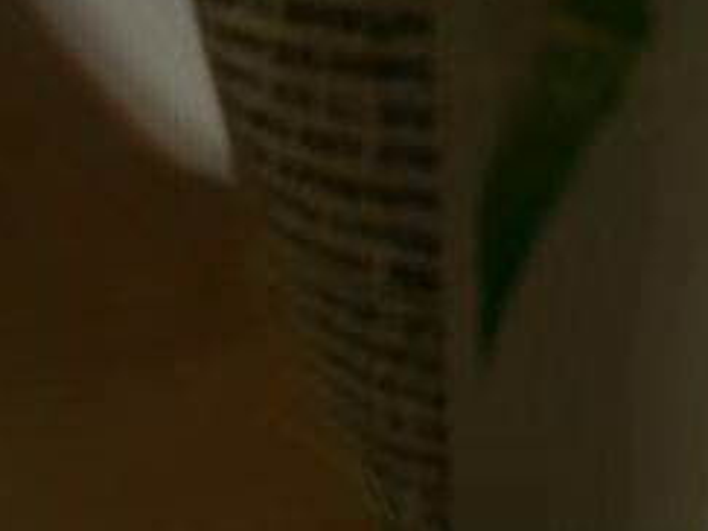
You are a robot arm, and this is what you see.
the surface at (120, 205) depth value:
0.181 meters
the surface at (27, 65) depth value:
0.164 meters
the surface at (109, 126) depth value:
0.176 meters
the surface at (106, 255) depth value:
0.182 meters
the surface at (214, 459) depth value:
0.209 meters
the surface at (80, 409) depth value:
0.187 meters
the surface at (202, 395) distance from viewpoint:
0.203 meters
